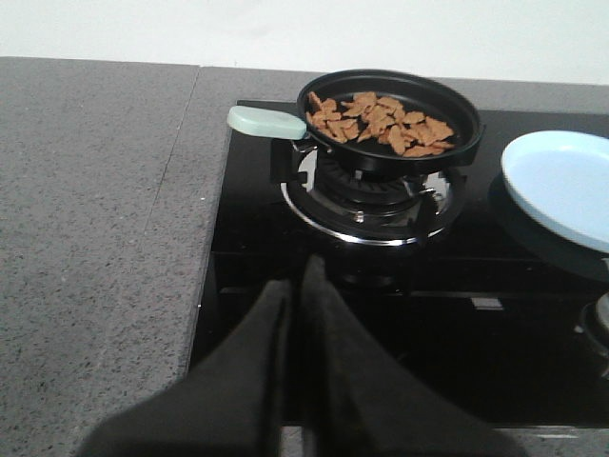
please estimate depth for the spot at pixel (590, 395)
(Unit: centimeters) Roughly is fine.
31
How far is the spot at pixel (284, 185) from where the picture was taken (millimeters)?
450
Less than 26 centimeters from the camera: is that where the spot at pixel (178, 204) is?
No.
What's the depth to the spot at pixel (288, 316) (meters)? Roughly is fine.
0.10
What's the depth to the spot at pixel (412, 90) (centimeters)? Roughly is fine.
48
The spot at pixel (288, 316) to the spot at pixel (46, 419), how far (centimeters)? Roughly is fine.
26
